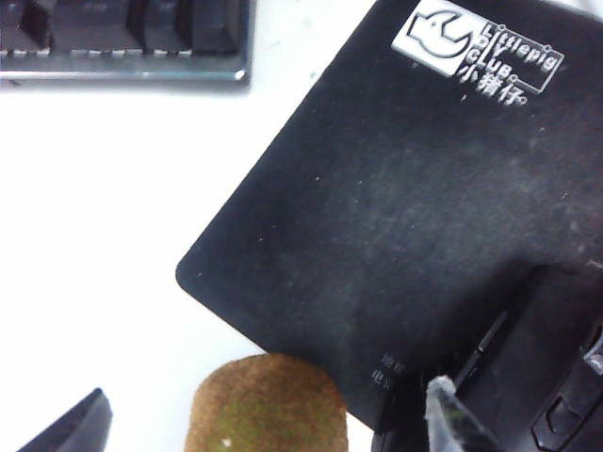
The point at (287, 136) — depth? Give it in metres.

0.20 m

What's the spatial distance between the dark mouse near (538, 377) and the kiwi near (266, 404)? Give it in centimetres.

9 cm

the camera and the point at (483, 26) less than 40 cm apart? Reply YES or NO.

YES

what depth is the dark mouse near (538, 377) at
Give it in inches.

6 in

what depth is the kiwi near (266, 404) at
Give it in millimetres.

135 mm

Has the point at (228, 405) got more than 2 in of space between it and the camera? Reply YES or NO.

YES

